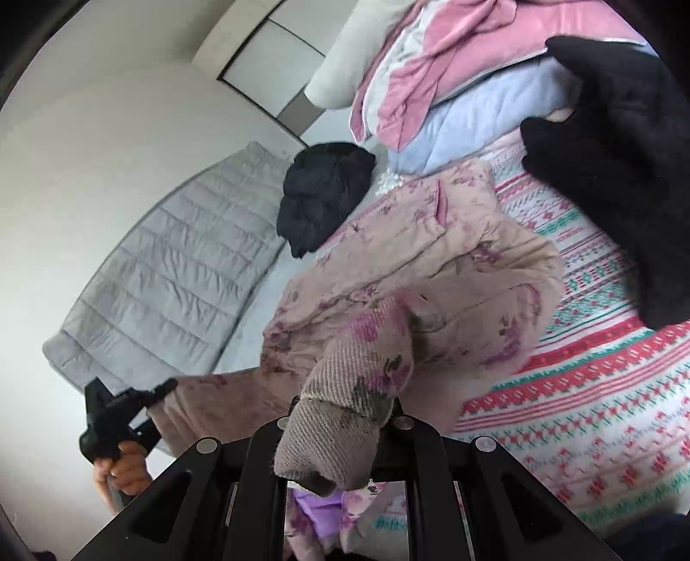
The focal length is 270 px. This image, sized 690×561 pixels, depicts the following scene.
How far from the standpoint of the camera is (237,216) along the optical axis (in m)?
1.23

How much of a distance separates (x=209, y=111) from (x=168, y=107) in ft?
1.28

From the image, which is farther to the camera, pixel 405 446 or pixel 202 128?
pixel 202 128

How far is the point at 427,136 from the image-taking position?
1.571 ft

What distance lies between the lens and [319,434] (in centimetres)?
6.7

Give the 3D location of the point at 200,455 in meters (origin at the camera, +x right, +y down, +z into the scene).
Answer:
(-0.045, 0.048, 0.063)

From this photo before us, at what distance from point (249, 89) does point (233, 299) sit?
219.9cm

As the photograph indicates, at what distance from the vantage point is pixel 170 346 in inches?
31.09

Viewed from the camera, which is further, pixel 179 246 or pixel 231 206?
pixel 231 206

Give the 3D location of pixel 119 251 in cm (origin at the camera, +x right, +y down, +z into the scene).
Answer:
(-93.1, -20.0, 78.6)

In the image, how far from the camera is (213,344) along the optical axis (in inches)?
34.73

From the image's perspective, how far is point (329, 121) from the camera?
1.90 metres

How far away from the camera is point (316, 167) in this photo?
858mm

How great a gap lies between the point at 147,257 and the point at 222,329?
45.9cm

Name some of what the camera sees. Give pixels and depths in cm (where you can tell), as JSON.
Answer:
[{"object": "grey quilted duvet", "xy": [181, 250], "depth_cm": 97.7}, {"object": "patterned blanket", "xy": [583, 388]}, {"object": "pink floral padded garment", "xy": [431, 259]}, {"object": "black puffer jacket", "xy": [323, 194], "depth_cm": 84.4}]

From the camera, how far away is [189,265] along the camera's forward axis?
972 mm

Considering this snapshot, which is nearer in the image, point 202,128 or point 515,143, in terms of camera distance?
point 515,143

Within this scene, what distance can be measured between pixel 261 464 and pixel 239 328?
0.92 meters
